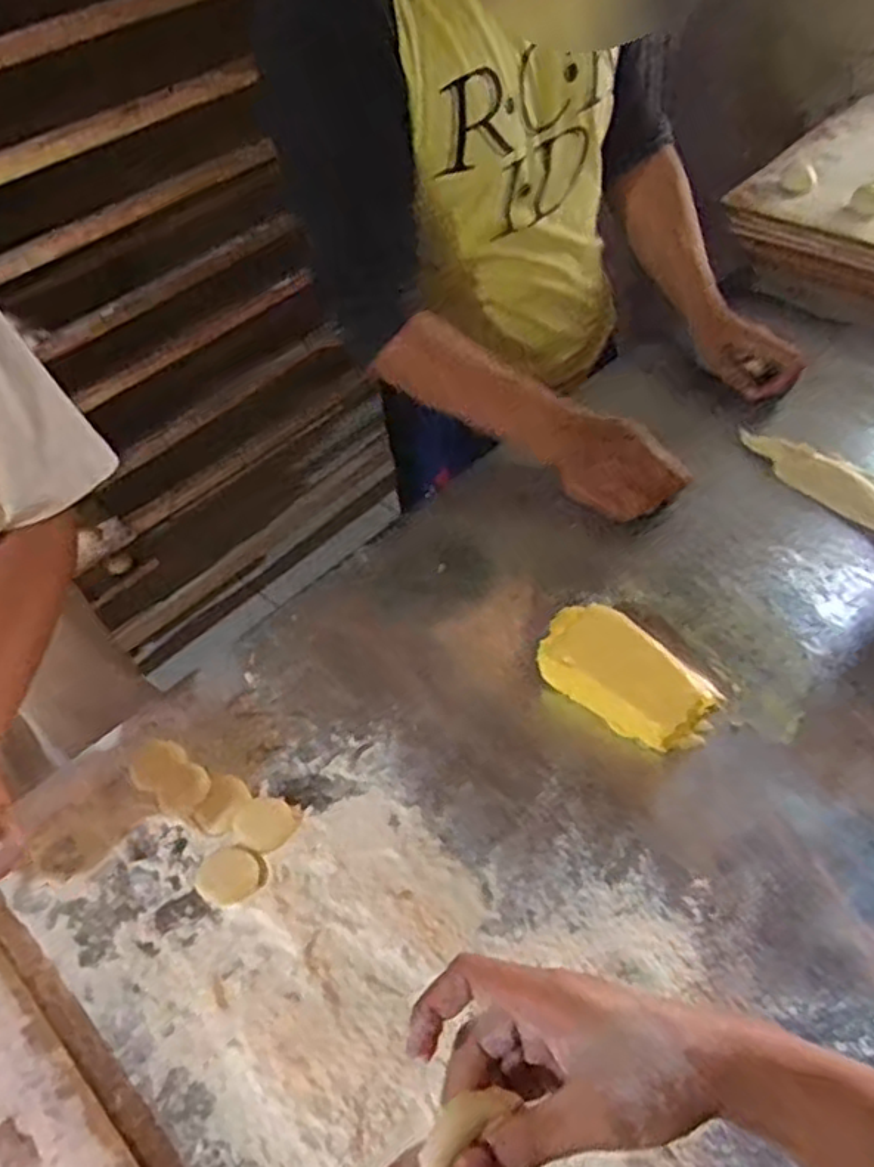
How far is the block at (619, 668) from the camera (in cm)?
72.1
